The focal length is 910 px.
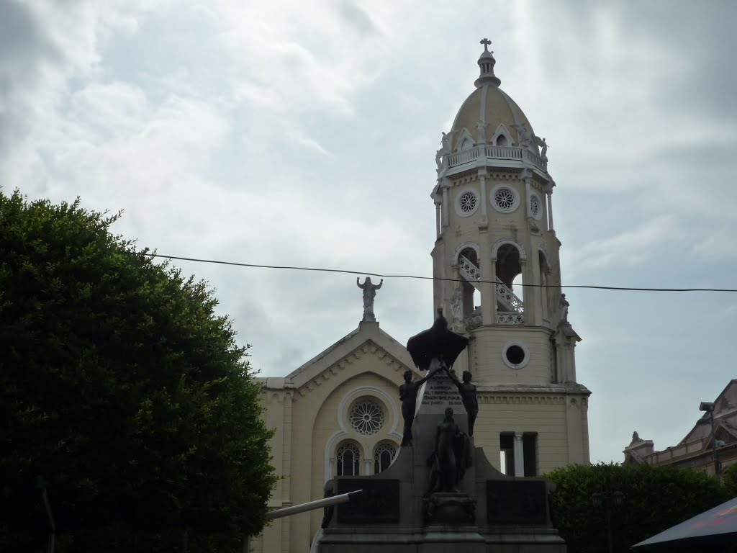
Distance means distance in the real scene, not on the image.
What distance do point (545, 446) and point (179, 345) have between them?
2835cm

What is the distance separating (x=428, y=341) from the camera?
2069 cm

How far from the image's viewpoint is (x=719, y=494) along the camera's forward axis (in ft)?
114

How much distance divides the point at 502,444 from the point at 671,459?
21490mm

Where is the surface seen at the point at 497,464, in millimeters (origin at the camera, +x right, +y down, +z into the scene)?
(6206, 9006, 43500)

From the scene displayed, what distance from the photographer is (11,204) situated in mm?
19062

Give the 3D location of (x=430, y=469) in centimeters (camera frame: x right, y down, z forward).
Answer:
(131, 410, 1930)

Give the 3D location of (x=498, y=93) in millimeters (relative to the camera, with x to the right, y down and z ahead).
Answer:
(7334, -10300, 51125)

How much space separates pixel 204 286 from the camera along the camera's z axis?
2342cm

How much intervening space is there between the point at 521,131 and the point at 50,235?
1358 inches

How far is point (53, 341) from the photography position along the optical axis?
1748cm

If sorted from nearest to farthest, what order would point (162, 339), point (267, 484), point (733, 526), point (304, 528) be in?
point (733, 526) → point (162, 339) → point (267, 484) → point (304, 528)

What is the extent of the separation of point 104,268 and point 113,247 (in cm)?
119

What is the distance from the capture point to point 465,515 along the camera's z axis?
18625 millimetres

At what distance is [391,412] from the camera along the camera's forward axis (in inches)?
1742

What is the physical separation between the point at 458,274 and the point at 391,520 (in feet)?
95.7

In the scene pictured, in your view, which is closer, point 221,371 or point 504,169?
point 221,371

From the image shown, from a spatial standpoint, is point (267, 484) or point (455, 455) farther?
point (267, 484)

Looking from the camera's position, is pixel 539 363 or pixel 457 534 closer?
pixel 457 534

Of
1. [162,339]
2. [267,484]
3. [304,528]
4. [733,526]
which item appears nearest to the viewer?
[733,526]

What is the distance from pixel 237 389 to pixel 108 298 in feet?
16.4

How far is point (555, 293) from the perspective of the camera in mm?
49125

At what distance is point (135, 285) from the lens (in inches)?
778
